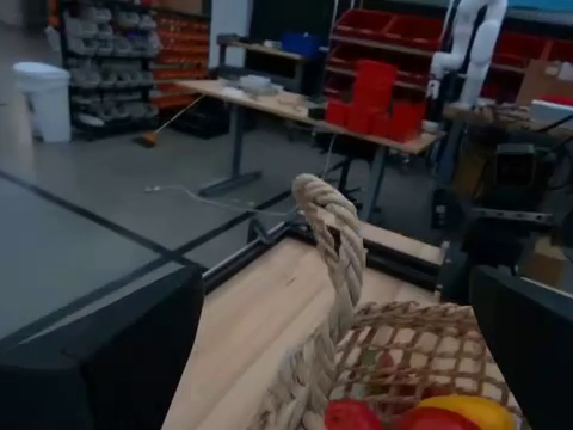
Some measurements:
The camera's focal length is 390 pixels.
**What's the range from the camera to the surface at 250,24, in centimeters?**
531.3 cm.

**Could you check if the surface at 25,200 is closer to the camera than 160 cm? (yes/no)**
No.

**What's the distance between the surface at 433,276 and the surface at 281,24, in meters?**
5.127 m.

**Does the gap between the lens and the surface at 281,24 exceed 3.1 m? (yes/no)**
Yes.

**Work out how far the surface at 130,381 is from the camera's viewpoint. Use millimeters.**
71 mm.

